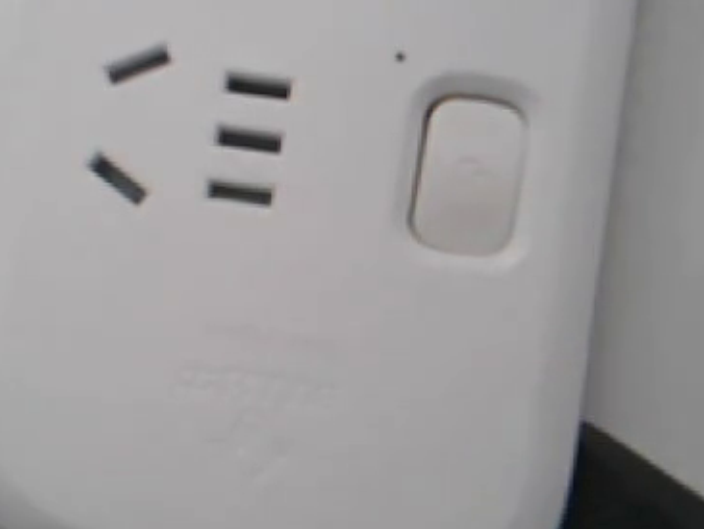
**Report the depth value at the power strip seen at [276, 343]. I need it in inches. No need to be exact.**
about 4 inches

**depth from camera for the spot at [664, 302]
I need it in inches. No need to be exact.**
about 5 inches

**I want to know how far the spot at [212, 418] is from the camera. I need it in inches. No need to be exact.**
about 4 inches

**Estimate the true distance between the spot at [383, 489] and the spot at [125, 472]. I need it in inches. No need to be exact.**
about 1 inch

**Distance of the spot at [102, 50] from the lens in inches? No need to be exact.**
about 4 inches

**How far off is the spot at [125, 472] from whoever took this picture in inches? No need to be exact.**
about 4 inches

